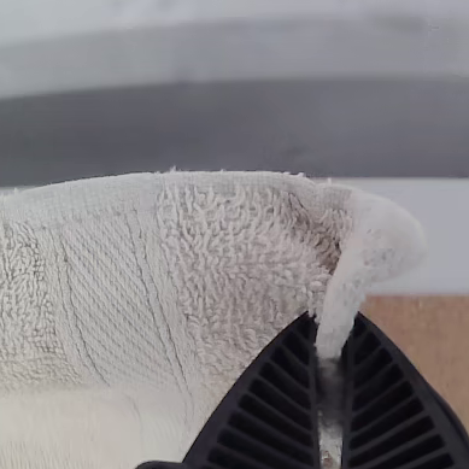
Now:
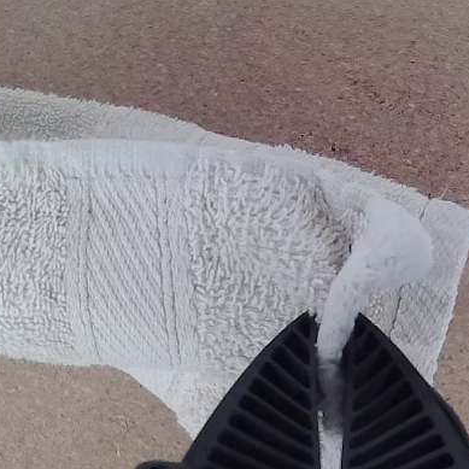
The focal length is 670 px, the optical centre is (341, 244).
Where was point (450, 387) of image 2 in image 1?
out of view
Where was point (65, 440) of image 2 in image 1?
out of view
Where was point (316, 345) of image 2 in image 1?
moved
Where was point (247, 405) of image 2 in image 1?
on the gripper
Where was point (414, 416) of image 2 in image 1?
on the gripper
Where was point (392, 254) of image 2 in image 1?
moved
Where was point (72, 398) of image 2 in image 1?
out of view
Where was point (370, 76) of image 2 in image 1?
out of view
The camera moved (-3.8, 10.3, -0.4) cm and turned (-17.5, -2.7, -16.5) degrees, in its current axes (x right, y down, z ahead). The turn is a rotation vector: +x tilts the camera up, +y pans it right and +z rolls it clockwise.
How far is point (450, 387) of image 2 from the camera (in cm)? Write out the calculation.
In image 1: out of view, so can't triangulate
Estimated depth ≈ 21.0 cm
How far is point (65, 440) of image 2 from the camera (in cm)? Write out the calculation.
In image 1: out of view, so can't triangulate
Estimated depth ≈ 20.2 cm
